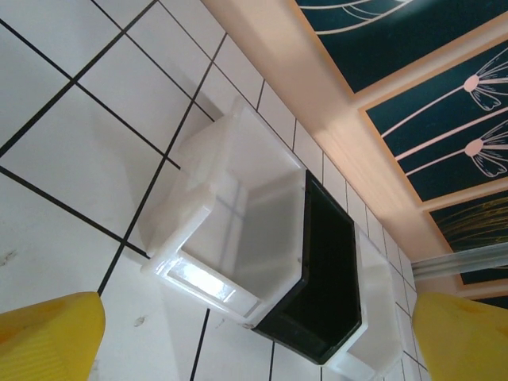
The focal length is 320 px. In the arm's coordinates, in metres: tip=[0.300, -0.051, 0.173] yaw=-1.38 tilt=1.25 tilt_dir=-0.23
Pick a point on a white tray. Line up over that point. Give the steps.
White tray: pixel (239, 215)
Where the gripper would land: (36, 350)
Offset right in the image ~ 0.161 m
Offset up in the image ~ 0.156 m
Image right, in the arm's axes = (cos(yaw), sin(yaw)) = (cos(-1.38), sin(-1.38)) = (0.190, -0.982)
Image up, in the arm's axes = (-sin(yaw), cos(yaw)) = (0.982, 0.190)
Move = offset right * image right + offset up * image up = 0.161 * (0.190, -0.982) + 0.156 * (0.982, 0.190) = (0.184, -0.128) m
Goal = tip + move = (0.300, -0.051) + (0.184, -0.128) = (0.484, -0.179) m
Distance to move = sqrt(0.184**2 + (-0.128)**2) = 0.224 m
Already lined up (within 0.02 m)? 0.224 >= 0.02, so no
